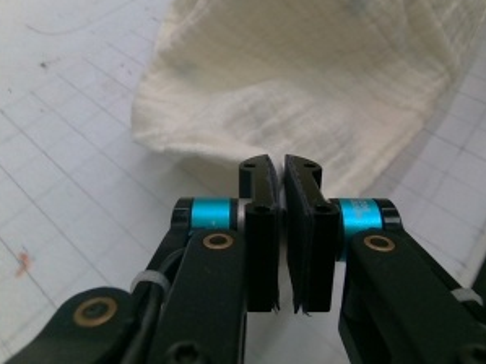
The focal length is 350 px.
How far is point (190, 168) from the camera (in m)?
0.176
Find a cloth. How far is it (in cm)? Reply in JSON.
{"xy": [308, 62], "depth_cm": 18.6}
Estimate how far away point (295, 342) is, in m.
0.130
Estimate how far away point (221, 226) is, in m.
0.084
